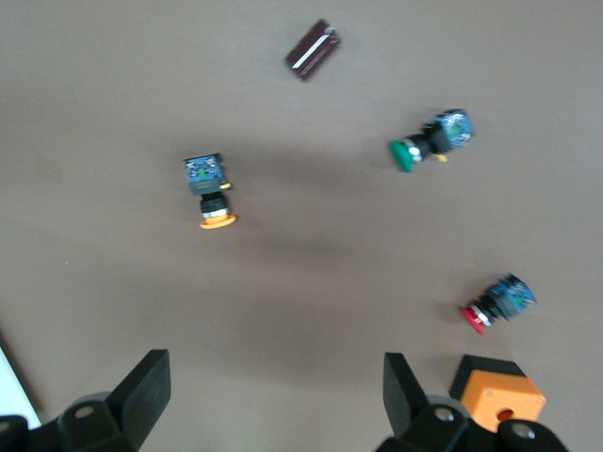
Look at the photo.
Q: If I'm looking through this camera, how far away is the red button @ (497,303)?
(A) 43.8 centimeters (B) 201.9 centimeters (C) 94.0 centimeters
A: A
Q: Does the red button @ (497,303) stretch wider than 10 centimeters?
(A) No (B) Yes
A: A
